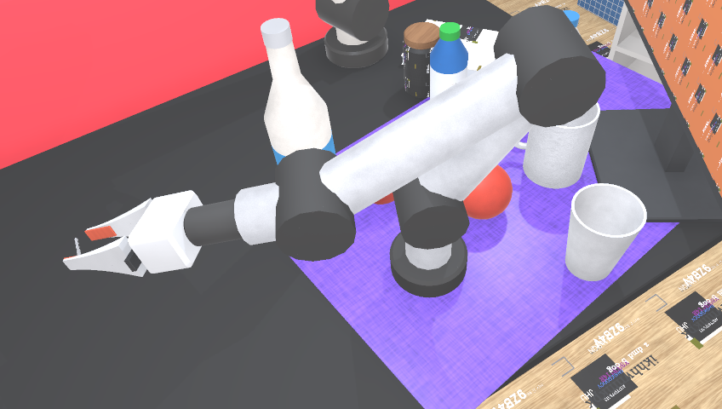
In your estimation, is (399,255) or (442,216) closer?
(442,216)

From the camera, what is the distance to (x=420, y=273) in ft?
2.175

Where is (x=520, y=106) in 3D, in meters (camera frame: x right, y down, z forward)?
(0.137, -0.084, 0.470)

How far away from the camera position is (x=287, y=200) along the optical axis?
492 mm

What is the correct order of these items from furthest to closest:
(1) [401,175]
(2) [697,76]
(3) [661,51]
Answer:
(3) [661,51] > (2) [697,76] > (1) [401,175]

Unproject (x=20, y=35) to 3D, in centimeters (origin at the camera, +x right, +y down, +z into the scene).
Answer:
(-52.2, -25.9, 83.8)

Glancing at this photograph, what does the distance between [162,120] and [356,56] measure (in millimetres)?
363

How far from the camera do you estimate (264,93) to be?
98.7 centimetres

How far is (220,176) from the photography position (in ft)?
2.815

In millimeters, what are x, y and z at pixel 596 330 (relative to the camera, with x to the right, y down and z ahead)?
(687, 366, 1595)

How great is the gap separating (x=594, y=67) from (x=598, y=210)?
0.262 m

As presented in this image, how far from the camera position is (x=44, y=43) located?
2.833ft

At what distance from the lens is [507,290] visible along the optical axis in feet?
2.221

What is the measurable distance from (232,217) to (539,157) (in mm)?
435

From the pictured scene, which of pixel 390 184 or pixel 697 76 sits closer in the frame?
pixel 390 184

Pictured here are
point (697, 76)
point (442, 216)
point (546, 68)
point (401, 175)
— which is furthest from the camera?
point (697, 76)

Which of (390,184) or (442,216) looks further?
(442,216)

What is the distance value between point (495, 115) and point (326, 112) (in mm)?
229

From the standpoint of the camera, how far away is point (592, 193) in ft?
2.112

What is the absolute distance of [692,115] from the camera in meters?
0.662

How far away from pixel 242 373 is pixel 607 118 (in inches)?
25.54

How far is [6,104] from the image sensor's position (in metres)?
0.891

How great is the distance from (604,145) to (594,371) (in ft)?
3.096
